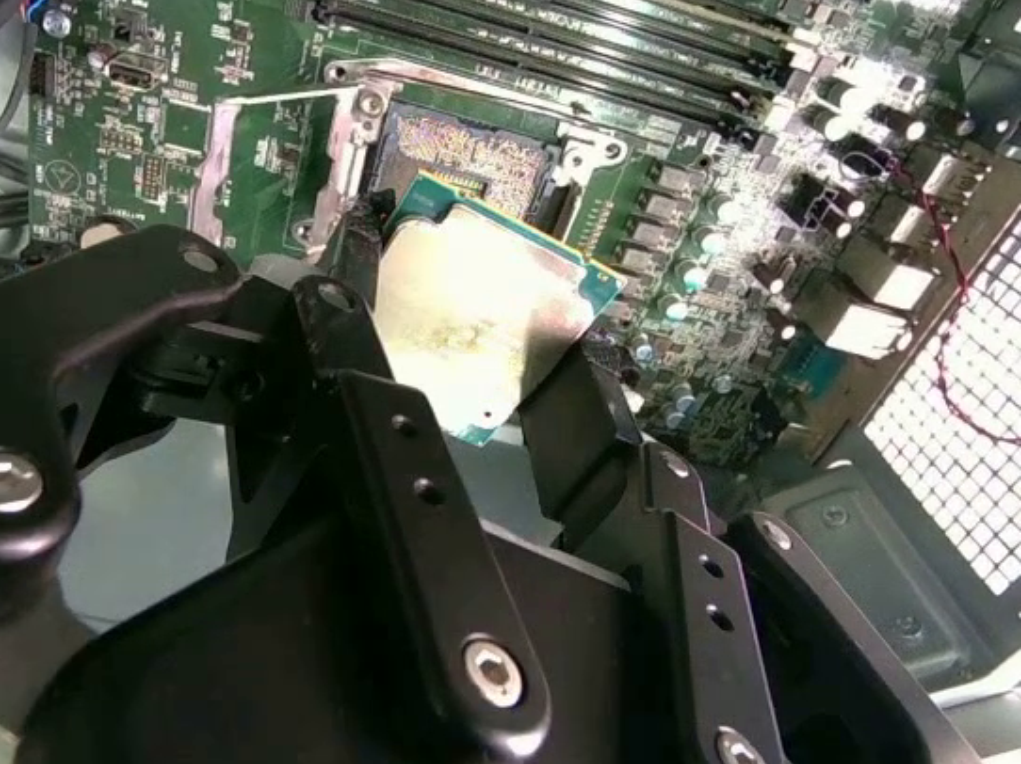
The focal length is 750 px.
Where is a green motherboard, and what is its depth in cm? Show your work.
Position in the image: (760, 57)
Opposite edges: (34, 183), (972, 183)
Size in pixels = 972 - 34 = 938 px
Real size ~ 31.5 cm
Depth = focal length * real size / size in pixels = 750 * 31.5 / 938 = 25.2 cm
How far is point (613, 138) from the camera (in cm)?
24.8
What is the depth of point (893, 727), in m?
0.086
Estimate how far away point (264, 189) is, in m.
0.258
